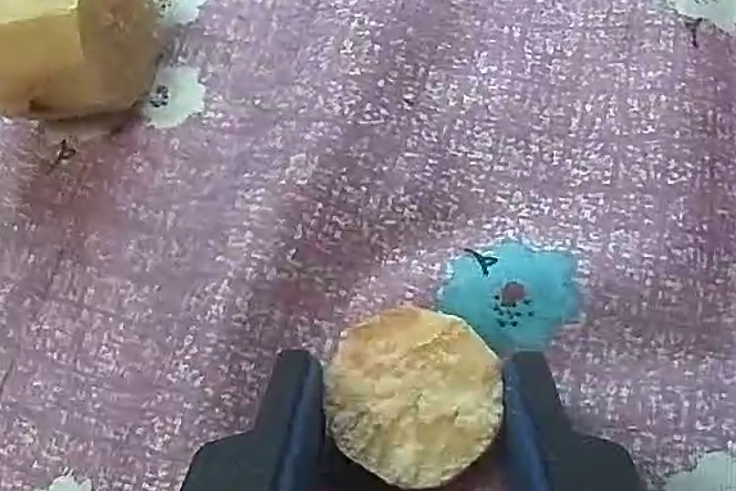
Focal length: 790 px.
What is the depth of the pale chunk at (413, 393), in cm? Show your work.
Actual size ≈ 2.9 cm
Edges: (413, 307), (413, 489)
Apparent size = 489 - 307 = 182 px
Depth = focal length × actual size / apparent size = 790 × 2.9 / 182 = 12.6 cm
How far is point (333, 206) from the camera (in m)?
0.152
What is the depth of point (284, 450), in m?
0.095
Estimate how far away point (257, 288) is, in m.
0.143
